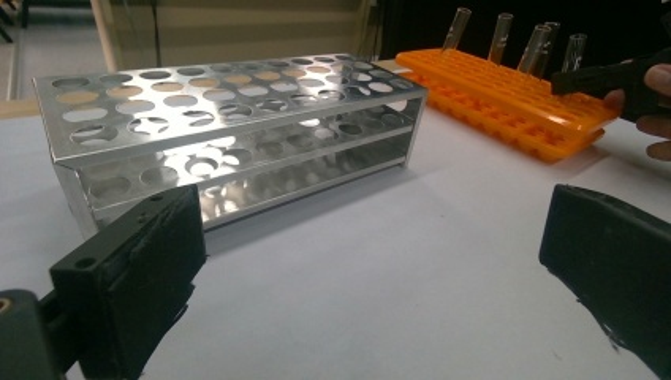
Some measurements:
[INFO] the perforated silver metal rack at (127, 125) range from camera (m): 0.17
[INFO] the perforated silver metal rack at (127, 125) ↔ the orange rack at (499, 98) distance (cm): 35
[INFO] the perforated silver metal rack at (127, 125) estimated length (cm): 24
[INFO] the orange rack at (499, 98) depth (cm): 37
